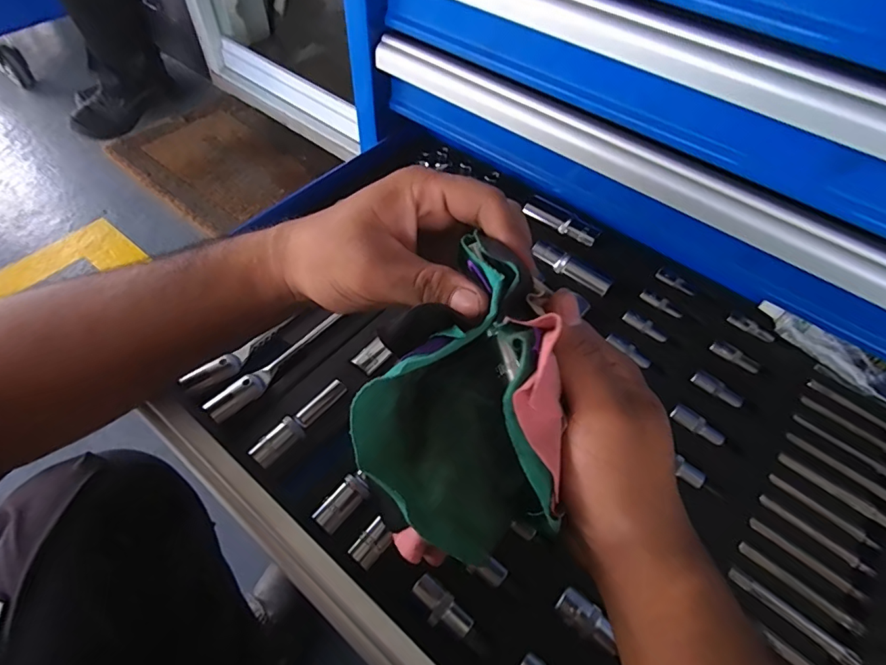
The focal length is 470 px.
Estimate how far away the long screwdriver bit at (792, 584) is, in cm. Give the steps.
Edge pixels: (739, 545), (858, 629)
True size ≈ 8.6 cm
Size in the image = √((858 − 739)² + (629 − 545)²) = 146 px
Distance from the camera = focal length × true size / size in the image = 470 × 8.6 / 146 = 27.7 cm
